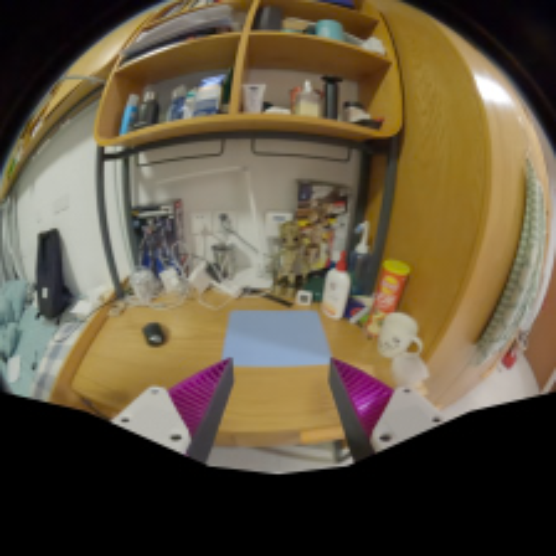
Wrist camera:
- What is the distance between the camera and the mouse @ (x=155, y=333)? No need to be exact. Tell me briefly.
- The camera is separated from the mouse @ (x=155, y=333) by 0.49 m.
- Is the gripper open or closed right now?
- Open
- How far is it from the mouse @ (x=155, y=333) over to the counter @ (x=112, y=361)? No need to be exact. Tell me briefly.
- The 3D distance between the mouse @ (x=155, y=333) and the counter @ (x=112, y=361) comes to 0.16 m.
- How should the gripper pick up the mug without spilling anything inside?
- Grip it gently and keep it upright
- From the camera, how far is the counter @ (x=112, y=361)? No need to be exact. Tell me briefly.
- The camera is separated from the counter @ (x=112, y=361) by 0.42 m.
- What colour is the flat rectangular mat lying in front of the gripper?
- Blue
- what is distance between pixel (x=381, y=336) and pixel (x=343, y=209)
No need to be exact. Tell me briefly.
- The real-world distance between pixel (x=381, y=336) and pixel (x=343, y=209) is approximately 0.44 m.
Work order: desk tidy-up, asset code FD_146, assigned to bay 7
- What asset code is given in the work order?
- FD_146
